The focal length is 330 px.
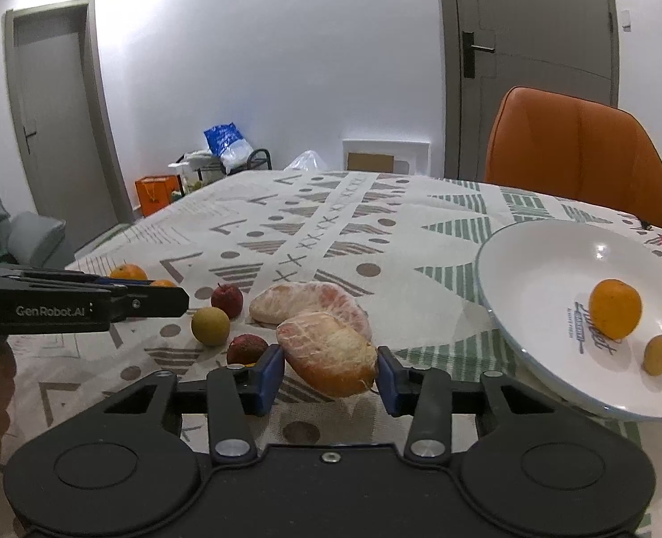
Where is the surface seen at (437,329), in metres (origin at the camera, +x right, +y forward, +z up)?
(0.068, 0.203, -0.039)

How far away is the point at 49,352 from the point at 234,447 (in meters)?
0.263

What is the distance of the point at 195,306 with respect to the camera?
0.250 metres

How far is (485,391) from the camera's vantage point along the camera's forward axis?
80mm

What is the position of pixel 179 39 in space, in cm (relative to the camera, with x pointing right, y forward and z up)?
(-99.4, 163.9, 152.0)

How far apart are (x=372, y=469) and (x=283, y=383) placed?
13.7 cm

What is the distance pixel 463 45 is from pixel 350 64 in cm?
57.0

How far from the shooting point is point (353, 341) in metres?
0.134

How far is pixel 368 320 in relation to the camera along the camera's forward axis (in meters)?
0.216

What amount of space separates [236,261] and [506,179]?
518 mm

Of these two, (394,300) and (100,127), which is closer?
(394,300)

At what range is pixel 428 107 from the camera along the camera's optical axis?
4.708 ft

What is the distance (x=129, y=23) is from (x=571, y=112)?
2811mm

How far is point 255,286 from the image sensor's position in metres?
0.260

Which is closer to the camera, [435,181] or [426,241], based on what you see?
[426,241]

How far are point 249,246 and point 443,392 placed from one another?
0.863 feet

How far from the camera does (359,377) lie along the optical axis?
0.124 metres

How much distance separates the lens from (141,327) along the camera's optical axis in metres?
0.231

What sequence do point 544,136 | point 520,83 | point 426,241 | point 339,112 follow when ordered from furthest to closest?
1. point 339,112
2. point 520,83
3. point 544,136
4. point 426,241

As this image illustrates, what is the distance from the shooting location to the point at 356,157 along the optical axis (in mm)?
1662

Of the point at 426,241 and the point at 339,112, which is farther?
the point at 339,112

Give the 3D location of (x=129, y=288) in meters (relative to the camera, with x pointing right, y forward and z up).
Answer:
(-0.098, 0.141, -0.009)

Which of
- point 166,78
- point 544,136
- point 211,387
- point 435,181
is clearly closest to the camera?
point 211,387
